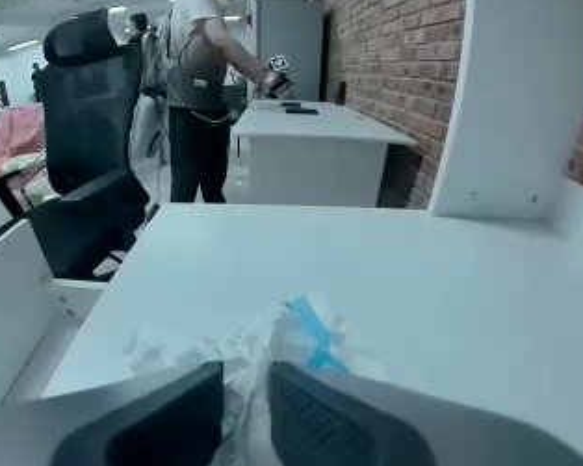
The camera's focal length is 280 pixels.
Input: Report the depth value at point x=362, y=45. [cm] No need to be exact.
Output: Looks like 134 cm.
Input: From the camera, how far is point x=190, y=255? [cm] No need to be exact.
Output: Maybe 26 cm.
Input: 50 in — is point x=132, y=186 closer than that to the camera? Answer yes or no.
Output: yes
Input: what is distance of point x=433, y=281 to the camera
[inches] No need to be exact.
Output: About 10 in from the camera.
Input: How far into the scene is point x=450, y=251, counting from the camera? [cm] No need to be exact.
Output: Its depth is about 30 cm.
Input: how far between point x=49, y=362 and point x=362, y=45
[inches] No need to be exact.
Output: approx 70 in
